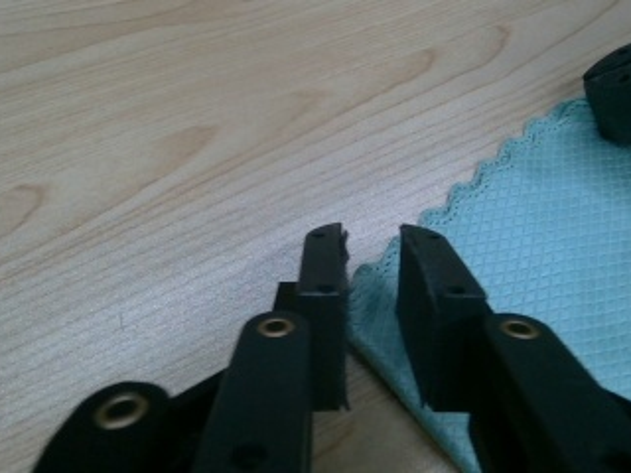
Query: Okay, the scalloped cloth at (602, 274) versus the spot at (316, 105): which one's closer to the camera?
[A] the scalloped cloth at (602, 274) [B] the spot at (316, 105)
Result: [A]
Query: Please tell me the depth of the spot at (357, 40) as seen from the camera.
[A] 8.9 centimeters [B] 15.5 centimeters
Result: [B]
Query: Let me check the distance from the spot at (316, 105) to the scalloped cloth at (602, 274).
[A] 9.6 centimeters [B] 5.0 centimeters [C] 2.6 centimeters
Result: [A]
Query: depth of the spot at (8, 270)
[A] 11.2 centimeters [B] 19.0 centimeters
Result: [A]
